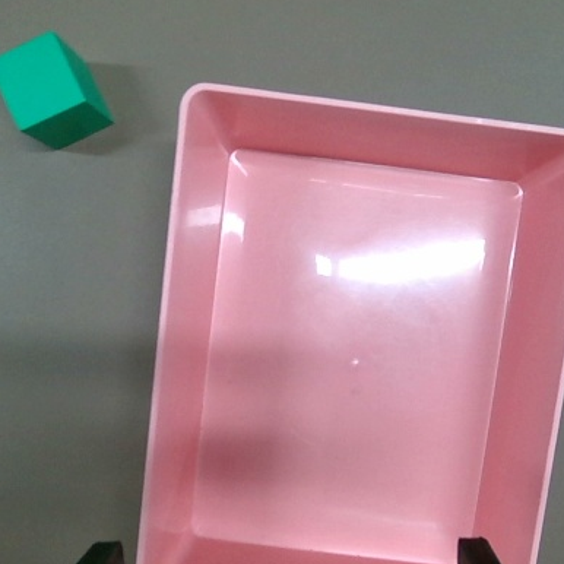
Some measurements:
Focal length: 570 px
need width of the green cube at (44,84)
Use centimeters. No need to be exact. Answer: Approximately 6 cm
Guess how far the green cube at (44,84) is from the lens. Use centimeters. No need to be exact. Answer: Approximately 36 cm
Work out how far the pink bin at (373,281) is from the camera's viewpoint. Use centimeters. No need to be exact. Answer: Approximately 42 cm
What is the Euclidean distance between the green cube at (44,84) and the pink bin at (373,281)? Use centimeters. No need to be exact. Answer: Approximately 26 cm
